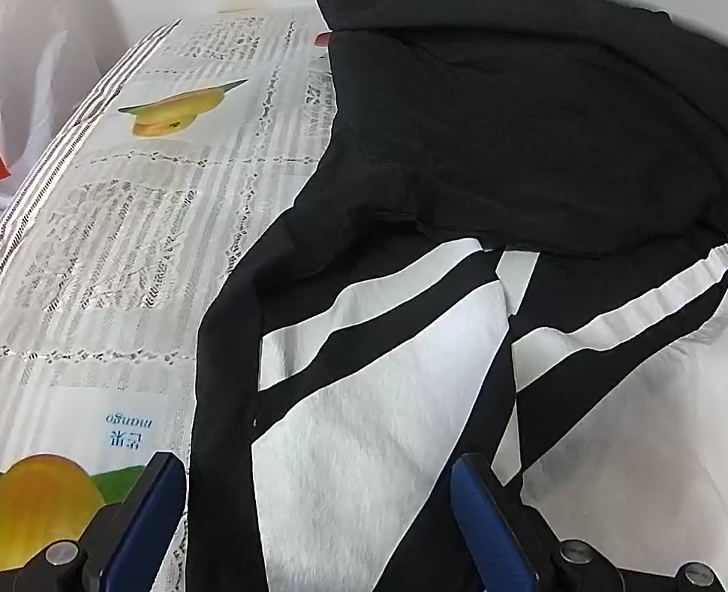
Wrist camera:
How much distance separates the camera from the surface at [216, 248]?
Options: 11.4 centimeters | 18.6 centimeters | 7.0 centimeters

18.6 centimeters

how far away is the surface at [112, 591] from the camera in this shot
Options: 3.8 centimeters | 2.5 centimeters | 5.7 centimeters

5.7 centimeters

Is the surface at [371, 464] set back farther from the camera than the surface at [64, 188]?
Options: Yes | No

No

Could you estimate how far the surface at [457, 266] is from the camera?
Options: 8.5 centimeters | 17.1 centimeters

17.1 centimeters

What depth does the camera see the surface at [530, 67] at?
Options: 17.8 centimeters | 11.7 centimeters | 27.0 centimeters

27.0 centimeters

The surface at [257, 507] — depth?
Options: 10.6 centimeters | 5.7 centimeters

10.6 centimeters

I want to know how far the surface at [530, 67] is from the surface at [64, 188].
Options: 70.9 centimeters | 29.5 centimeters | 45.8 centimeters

29.5 centimeters

